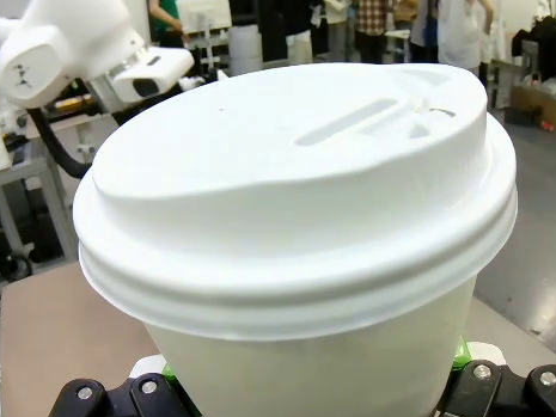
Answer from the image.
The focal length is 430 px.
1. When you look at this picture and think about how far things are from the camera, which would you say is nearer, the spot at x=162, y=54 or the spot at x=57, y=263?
the spot at x=162, y=54
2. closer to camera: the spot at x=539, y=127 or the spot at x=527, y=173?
the spot at x=527, y=173
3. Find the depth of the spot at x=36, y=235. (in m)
2.28m
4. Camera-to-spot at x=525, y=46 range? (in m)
3.64m
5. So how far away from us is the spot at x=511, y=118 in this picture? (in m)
4.18m
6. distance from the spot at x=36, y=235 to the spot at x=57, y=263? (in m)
0.31m
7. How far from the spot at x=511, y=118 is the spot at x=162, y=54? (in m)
4.62m
